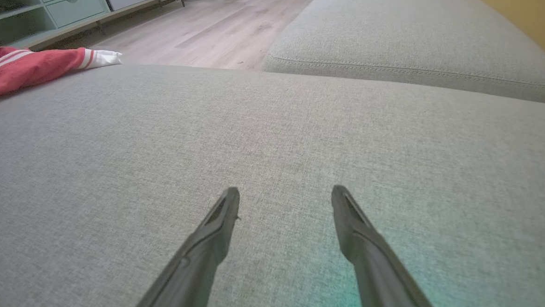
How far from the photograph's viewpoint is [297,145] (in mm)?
172

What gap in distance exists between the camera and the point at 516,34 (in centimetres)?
42.5

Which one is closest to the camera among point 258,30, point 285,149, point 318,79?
point 285,149

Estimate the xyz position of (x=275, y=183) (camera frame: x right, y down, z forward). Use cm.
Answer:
(0.2, 1.9, 14.5)

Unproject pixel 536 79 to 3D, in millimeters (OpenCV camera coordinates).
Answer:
(415, -118, 333)

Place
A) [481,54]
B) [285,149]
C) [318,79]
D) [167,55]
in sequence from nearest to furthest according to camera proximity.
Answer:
[285,149] < [318,79] < [481,54] < [167,55]

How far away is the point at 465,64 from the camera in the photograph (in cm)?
36.1

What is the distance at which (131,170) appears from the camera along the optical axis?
16.6 cm

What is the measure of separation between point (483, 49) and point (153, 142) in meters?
0.515

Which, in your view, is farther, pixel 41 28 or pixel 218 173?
pixel 41 28

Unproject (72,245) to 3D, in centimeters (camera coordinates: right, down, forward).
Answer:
(-11.4, 5.2, 12.7)

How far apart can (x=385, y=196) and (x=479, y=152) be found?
0.289 ft

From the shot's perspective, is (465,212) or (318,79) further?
(318,79)

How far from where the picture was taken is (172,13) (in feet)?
8.072

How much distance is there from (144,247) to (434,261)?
149mm

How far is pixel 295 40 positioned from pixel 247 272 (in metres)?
0.462

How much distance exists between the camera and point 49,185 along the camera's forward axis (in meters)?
0.165

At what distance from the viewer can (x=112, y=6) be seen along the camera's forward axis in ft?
6.303

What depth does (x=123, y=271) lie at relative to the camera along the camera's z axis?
0.113m

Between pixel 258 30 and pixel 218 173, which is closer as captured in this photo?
pixel 218 173

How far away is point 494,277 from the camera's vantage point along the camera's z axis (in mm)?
93

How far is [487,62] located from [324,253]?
1.472ft

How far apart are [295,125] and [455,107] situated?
6.18 inches
